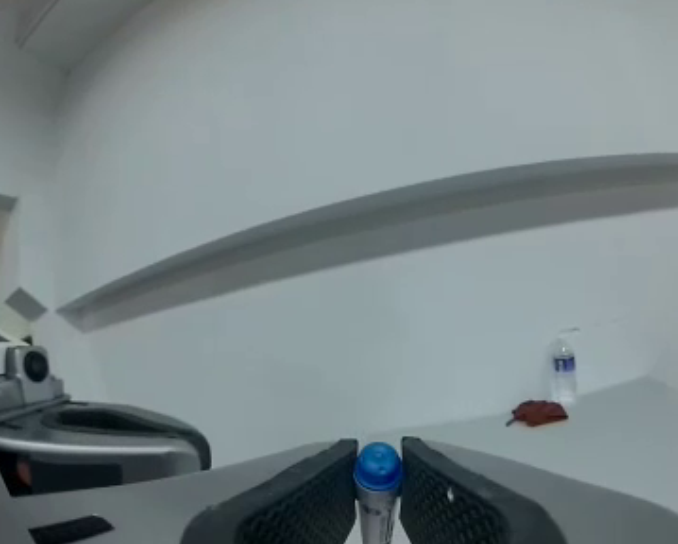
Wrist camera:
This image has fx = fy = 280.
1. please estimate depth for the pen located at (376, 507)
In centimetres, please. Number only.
8.9
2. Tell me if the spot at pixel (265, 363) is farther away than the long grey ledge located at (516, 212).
Yep
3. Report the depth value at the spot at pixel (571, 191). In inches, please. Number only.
25.6
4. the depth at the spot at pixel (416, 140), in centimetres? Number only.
63.5
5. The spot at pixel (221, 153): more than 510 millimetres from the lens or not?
Yep
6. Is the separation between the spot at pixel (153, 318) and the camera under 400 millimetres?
Nope
